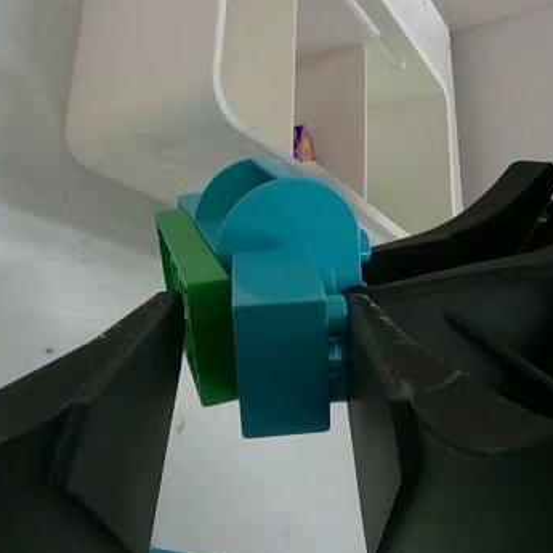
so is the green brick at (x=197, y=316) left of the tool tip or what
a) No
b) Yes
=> b
